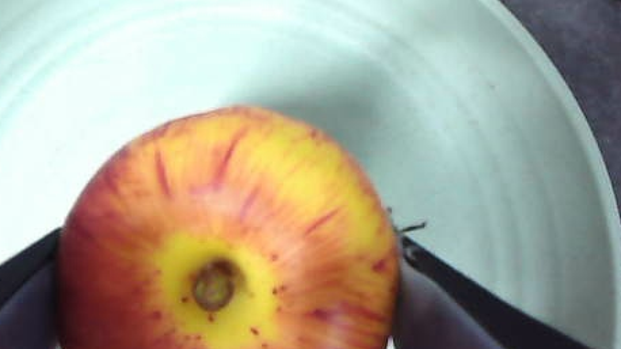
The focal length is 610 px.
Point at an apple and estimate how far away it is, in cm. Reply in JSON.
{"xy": [228, 264], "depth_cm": 10.3}
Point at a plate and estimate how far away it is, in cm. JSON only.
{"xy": [151, 10], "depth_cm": 18.2}
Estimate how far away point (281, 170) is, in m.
0.104
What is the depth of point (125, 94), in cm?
18.6
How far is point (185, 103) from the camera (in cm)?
18.4
